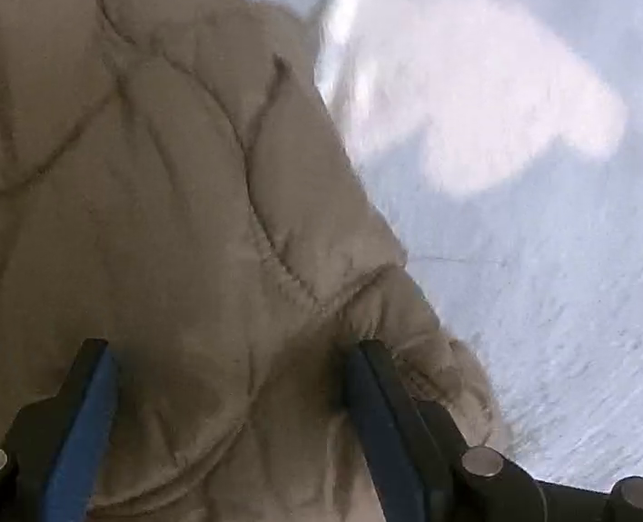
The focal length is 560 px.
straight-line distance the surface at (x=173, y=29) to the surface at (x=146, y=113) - 0.034 metres
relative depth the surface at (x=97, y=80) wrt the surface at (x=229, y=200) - 0.023 metres
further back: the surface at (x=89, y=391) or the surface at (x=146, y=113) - the surface at (x=146, y=113)
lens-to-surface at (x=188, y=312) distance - 0.123 metres
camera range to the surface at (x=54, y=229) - 0.137 metres
